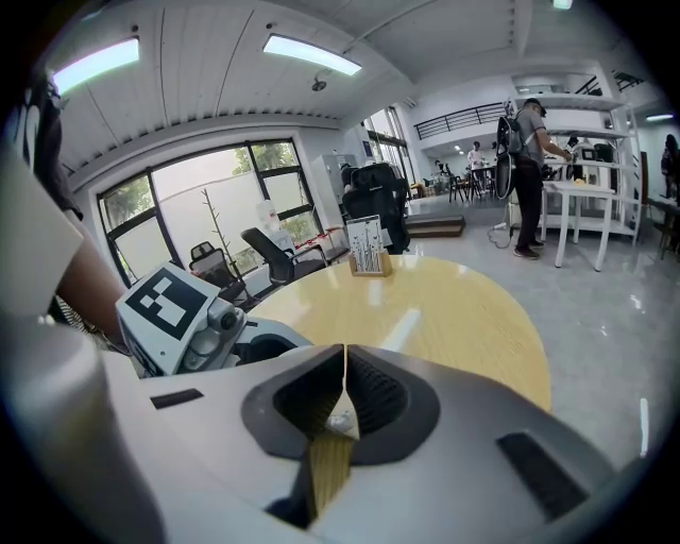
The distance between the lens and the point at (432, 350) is 0.184 m.
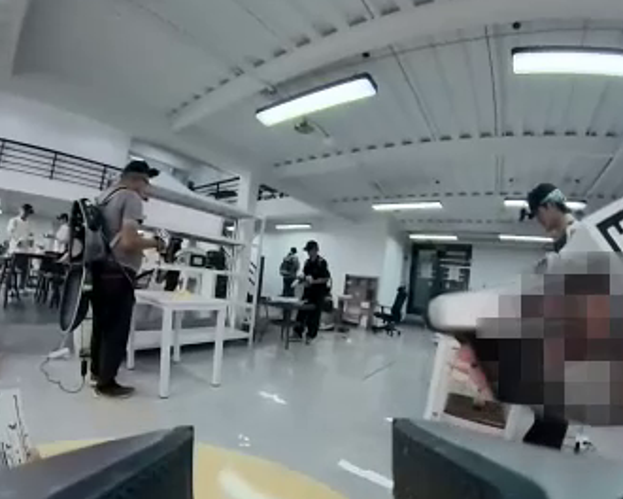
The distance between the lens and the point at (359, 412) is 2.088 m.
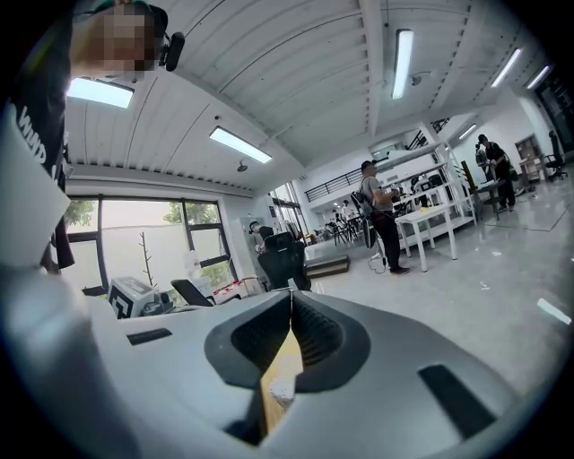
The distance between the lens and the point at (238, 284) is 2.555 m.
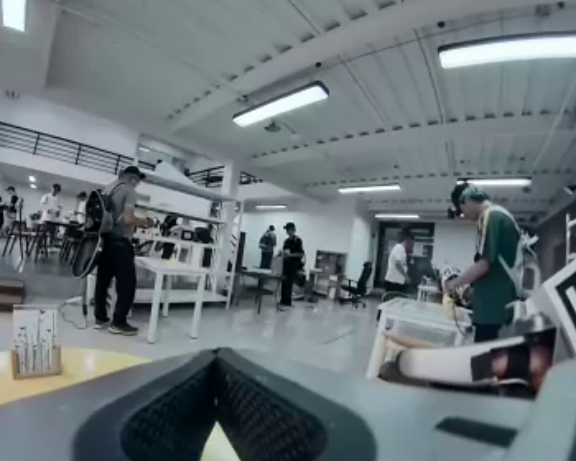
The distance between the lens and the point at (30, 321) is 0.288 m.
